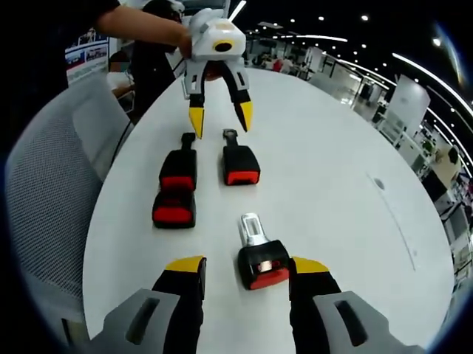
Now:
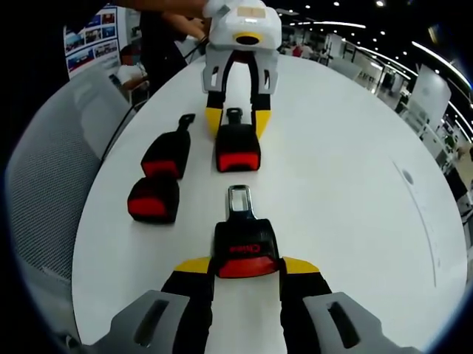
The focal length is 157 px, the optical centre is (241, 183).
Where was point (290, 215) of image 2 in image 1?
[284, 217]
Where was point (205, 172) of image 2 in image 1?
[214, 185]
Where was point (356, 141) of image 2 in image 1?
[333, 156]
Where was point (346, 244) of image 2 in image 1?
[329, 237]
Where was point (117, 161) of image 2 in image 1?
[124, 173]
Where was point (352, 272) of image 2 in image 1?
[335, 257]
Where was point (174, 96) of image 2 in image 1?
[170, 112]
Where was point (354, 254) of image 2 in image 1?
[335, 244]
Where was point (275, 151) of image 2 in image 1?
[267, 168]
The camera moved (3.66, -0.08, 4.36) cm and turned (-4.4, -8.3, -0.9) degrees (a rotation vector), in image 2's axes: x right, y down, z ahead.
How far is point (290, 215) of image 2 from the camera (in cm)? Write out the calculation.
Same point in image 1: (284, 217)
Lens distortion: small
Corrected for the turn = (284, 217) rotated by (4.4, 8.3, 0.9) degrees = (308, 207)
Parallax in x = 308 - 290 = 18 px
Pixels from centre = 308 - 241 = 67 px
Depth = (focal length × move right - pixels from centre × move ahead) / parallax = (157 × 3.66 - 67 × 4.36) / 18 = (574.62 - 292.12) / 18 = 282.5 / 18 = 15.7 cm
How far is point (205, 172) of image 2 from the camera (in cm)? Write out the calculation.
Same point in image 1: (214, 185)
Lens distortion: small
Corrected for the turn = (214, 185) rotated by (4.4, 8.3, 0.9) degrees = (237, 173)
Parallax in x = 237 - 205 = 32 px
Pixels from centre = 237 - 241 = -4 px
Depth = (focal length × move right - pixels from centre × move ahead) / parallax = (157 × 3.66 - (-4) × 4.36) / 32 = (574.62 - (-17.44)) / 32 = 592.06 / 32 = 18.5 cm
